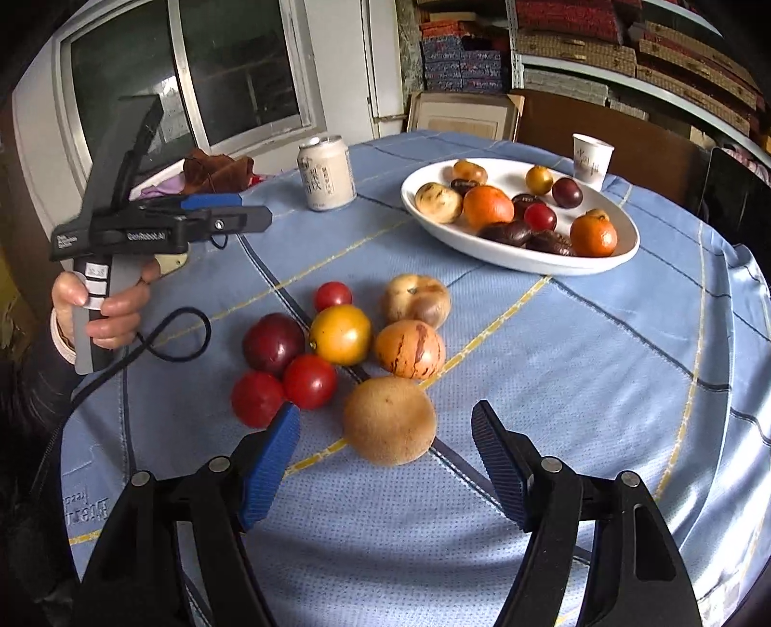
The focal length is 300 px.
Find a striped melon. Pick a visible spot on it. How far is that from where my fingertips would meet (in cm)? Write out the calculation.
Where the fingertips would meet: pixel (390, 411), depth: about 12.9 cm
Striped melon: pixel (410, 347), depth: about 14.6 cm
Ahead = object depth - fingertip depth = 14.6 - 12.9 = 1.7 cm
Right of the fingertips: about 1.0 cm
Down from the fingertips: about -2.7 cm
Straight-line distance = sqrt(ahead^2 + right^2 + down^2) = sqrt(1.7^2 + 1.0^2 + (-2.7)^2) = 3.3 cm
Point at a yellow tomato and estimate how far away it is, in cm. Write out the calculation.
Pixel: (339, 334)
Edge pixels: (334, 364), (347, 304)
Size in the image = sqrt((347 - 334)^2 + (364 - 304)^2) = 61 px
True size: about 3.6 cm
Distance from the camera = focal length * true size / size in the image = 300 * 3.6 / 61 = 17.7 cm
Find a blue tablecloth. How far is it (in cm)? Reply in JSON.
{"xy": [553, 386], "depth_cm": 15.7}
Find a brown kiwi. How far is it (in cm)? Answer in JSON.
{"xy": [389, 421], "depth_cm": 12.6}
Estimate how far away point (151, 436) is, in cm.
15.0
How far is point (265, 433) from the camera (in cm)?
9.1
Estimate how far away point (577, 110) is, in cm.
77.7
